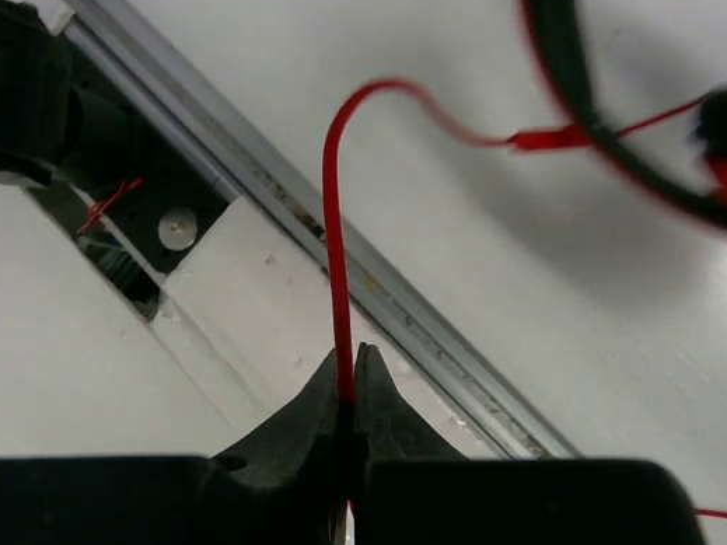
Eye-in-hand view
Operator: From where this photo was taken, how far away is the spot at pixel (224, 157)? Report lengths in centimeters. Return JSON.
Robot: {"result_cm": 38.2}
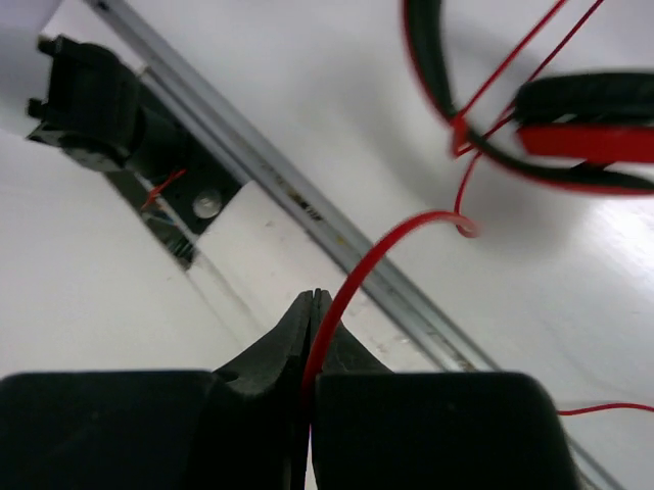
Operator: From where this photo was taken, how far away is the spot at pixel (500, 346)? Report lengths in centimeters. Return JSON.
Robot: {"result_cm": 30.1}
